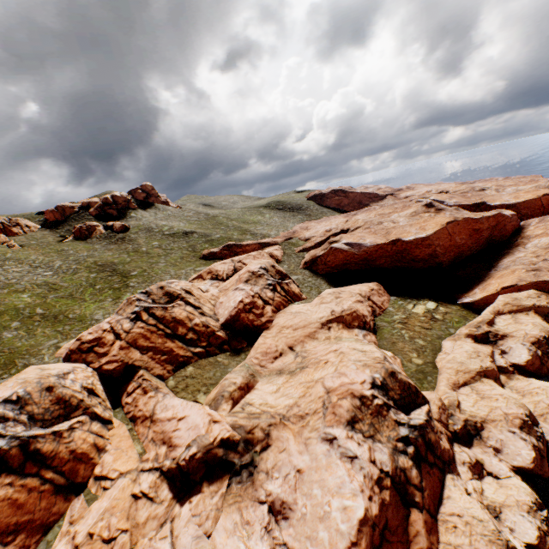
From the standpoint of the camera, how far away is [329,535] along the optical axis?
49.3 feet

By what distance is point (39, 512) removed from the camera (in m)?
18.2

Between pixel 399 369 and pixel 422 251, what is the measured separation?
3055 centimetres

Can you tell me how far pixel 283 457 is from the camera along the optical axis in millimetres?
20188

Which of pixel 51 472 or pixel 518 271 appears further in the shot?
pixel 518 271

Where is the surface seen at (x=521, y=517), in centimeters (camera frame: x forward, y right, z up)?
(1764, 1585, -1563)

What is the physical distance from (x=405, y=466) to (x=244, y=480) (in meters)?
11.0

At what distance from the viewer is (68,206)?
72.8 meters

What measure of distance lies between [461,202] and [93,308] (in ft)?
268

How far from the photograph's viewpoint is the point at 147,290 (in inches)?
1409

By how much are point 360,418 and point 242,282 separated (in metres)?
25.8

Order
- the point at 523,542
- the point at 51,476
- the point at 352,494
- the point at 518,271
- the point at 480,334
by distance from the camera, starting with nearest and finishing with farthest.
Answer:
the point at 352,494 < the point at 523,542 < the point at 51,476 < the point at 480,334 < the point at 518,271

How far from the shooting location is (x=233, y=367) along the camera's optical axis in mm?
31297

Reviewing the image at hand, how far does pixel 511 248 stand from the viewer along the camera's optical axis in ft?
164

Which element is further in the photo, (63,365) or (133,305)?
(133,305)

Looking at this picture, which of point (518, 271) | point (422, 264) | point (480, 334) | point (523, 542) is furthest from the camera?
point (422, 264)

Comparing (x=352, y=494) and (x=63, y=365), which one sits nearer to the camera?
(x=352, y=494)

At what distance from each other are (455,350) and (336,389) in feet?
58.4

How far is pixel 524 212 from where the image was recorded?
6041 centimetres

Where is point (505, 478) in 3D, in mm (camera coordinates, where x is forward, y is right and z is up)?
(19938, 16791, -14797)

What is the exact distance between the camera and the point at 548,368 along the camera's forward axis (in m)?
28.7

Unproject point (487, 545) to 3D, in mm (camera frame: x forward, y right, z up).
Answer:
(15062, 11697, -14898)

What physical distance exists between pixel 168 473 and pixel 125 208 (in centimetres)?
7148
